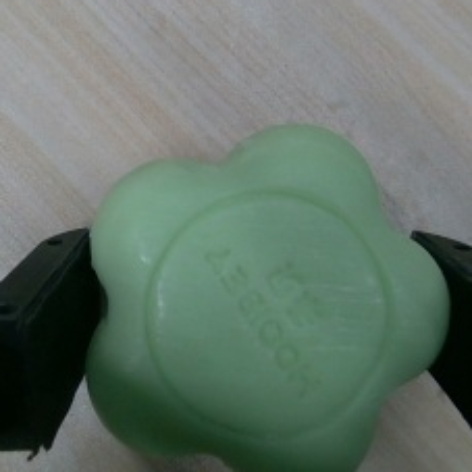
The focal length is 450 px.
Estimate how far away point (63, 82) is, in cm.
10.7
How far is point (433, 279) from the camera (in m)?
0.072
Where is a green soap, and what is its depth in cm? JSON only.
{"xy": [275, 321], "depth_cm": 6.5}
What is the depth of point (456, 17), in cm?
11.3
